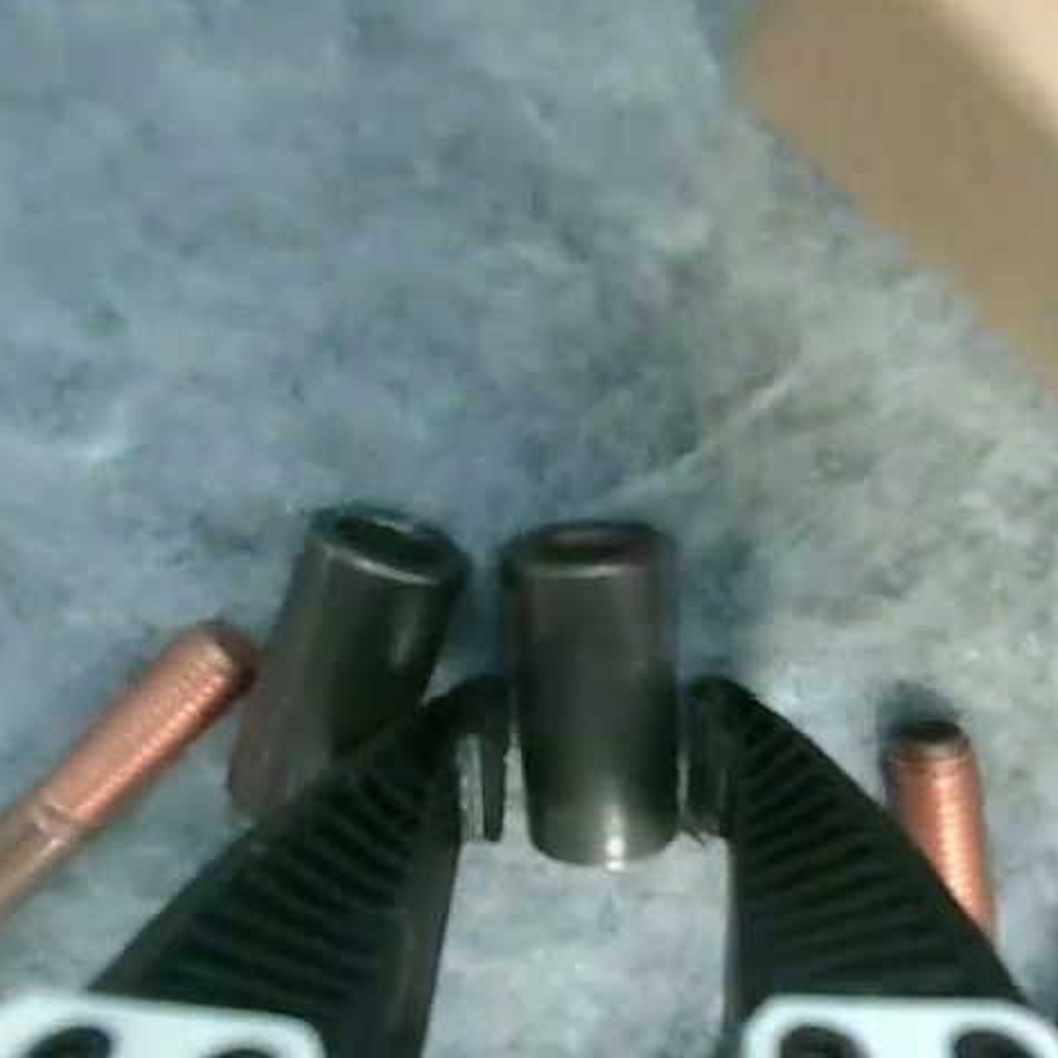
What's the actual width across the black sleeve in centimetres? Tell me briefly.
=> The estimated width of the black sleeve is 1.8 cm.
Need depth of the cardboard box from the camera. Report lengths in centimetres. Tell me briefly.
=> Seen from the camera, the cardboard box lies at a depth of 7.5 cm.
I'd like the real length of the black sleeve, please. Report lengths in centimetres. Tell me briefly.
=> The maximum extent of the black sleeve is roughly 3.8 cm.
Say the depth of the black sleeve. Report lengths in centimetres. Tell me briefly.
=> The range from the camera to the black sleeve is 10.5 cm.
